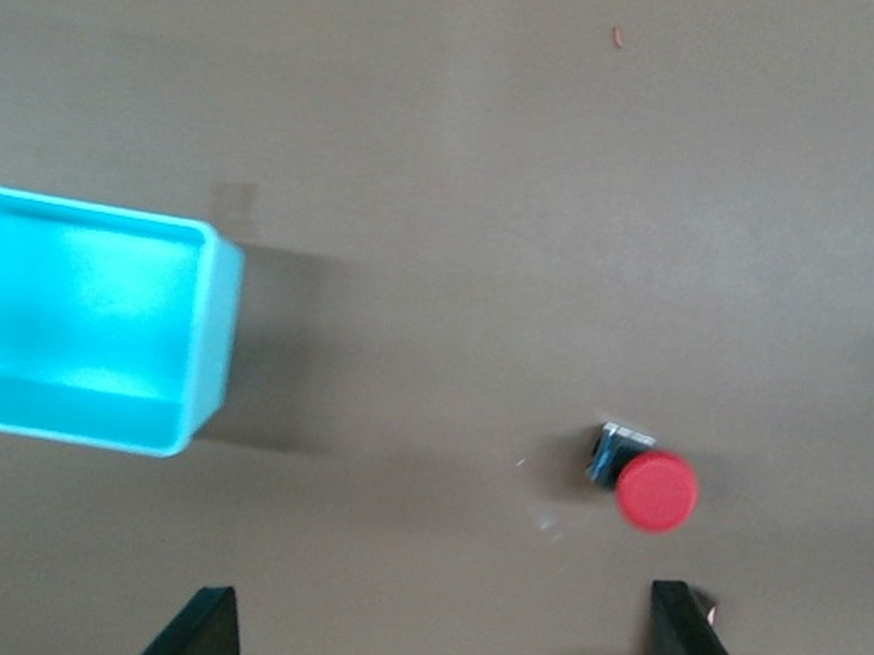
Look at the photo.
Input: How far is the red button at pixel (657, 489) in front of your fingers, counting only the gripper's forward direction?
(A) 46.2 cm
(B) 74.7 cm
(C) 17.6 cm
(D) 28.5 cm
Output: (C)
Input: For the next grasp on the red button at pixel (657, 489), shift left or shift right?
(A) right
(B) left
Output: (A)
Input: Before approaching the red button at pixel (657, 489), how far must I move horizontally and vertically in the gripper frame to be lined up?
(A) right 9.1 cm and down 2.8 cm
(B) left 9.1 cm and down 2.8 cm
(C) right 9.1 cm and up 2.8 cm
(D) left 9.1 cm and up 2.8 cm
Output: (A)
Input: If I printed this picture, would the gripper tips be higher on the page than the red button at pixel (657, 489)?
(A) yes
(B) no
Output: (B)
